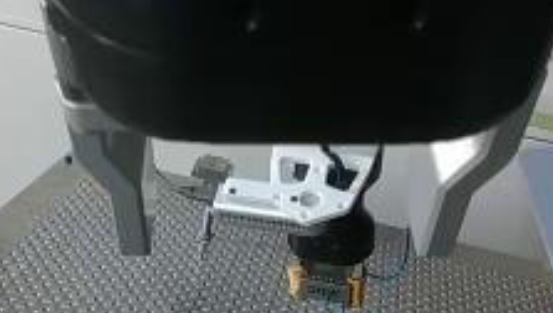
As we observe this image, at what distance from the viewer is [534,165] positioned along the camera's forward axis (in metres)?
1.22

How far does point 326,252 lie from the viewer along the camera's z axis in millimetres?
620

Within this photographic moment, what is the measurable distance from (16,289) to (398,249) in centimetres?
49.8

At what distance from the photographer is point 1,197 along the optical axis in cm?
174.1

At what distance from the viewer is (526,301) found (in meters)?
0.95

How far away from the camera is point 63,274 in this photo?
814 millimetres

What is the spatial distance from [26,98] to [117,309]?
97.3cm

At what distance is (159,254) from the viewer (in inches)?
35.11

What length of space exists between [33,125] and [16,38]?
0.19 meters

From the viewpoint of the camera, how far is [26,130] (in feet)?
5.44

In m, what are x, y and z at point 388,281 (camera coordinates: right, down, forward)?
(0.137, 0.154, 0.931)

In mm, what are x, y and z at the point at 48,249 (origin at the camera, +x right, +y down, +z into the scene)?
(-264, 107, 853)

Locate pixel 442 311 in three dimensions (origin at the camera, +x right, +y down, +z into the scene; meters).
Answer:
(0.195, 0.183, 0.893)

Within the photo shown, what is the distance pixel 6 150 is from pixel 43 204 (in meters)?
0.81

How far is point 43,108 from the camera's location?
1627 mm

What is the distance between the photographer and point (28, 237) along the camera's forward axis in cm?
87.0

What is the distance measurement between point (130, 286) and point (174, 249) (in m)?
0.10
